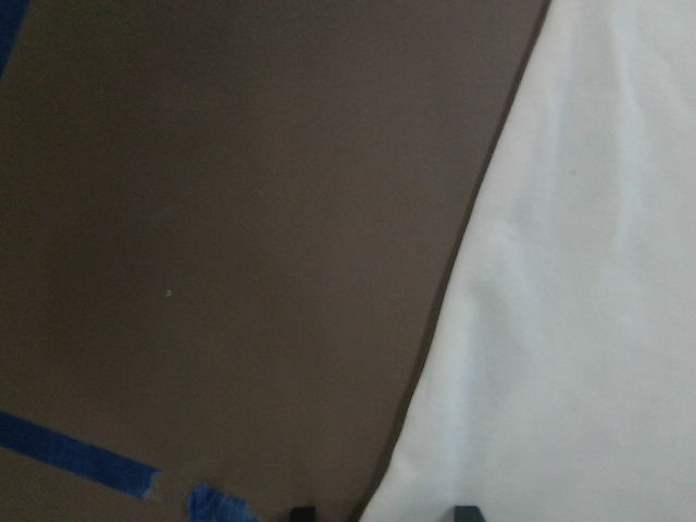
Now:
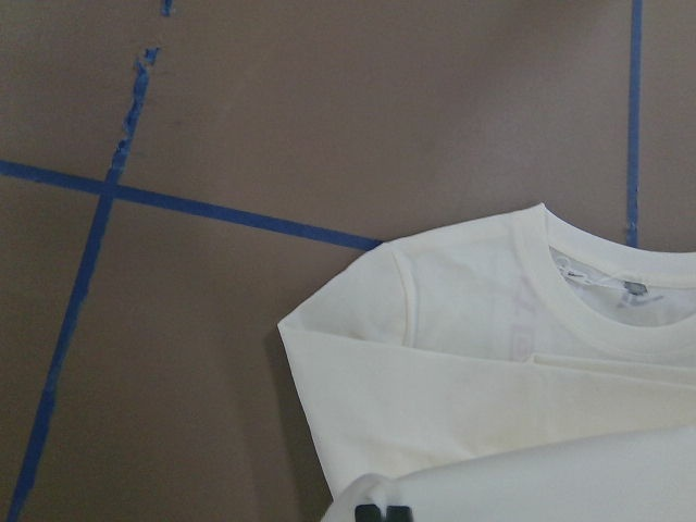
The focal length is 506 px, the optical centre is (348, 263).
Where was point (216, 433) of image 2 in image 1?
out of view
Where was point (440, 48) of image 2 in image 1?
out of view
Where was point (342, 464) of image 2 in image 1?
out of view
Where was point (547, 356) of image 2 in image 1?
out of view
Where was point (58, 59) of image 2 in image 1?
out of view
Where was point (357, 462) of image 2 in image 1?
out of view
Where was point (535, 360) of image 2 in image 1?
out of view
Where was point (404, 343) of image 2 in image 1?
out of view
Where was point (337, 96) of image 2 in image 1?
out of view
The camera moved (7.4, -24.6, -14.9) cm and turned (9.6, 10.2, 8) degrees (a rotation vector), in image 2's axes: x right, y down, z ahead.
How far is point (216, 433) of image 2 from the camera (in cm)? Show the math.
Same point in image 1: out of view, so can't triangulate
Estimated depth: about 33.4 cm
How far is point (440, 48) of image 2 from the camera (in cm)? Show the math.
Same point in image 1: out of view, so can't triangulate
Estimated depth: about 41.7 cm
